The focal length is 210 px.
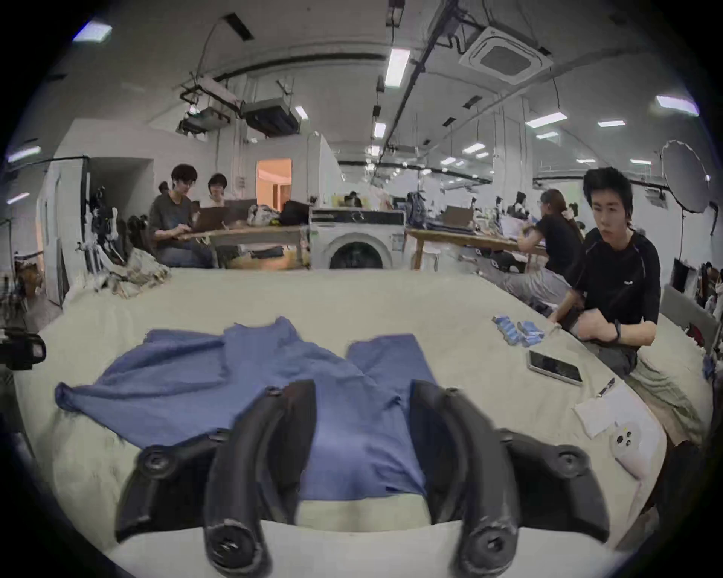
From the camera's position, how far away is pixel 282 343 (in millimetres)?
386

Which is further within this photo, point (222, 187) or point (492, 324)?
point (222, 187)

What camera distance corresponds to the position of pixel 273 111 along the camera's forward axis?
3.50 meters

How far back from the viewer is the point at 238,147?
445.2 cm

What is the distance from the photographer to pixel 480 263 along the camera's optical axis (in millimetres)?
3761

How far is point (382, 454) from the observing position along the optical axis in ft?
0.68

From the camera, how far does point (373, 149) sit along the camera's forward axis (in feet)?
22.38

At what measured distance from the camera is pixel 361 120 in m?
5.97

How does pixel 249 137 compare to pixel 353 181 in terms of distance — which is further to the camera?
pixel 353 181

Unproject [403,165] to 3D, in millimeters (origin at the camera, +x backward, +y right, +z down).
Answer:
(-7002, 1547, -4614)

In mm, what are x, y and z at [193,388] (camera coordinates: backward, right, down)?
(-255, -275, 163)

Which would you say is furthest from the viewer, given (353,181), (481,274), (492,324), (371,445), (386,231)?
(353,181)

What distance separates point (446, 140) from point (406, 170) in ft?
7.02

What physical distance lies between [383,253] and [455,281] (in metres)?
0.55

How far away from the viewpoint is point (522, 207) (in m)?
2.95

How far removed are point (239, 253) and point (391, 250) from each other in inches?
56.63

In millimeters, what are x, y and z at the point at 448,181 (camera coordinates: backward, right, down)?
(-6916, 3253, -4033)

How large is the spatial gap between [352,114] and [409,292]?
26.007 feet

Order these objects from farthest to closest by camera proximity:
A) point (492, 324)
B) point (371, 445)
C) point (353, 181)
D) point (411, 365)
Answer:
1. point (353, 181)
2. point (492, 324)
3. point (411, 365)
4. point (371, 445)

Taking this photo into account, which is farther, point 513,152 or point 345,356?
point 513,152

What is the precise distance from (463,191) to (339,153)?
472.5 centimetres

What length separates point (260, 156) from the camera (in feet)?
16.26

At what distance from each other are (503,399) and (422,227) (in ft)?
3.99
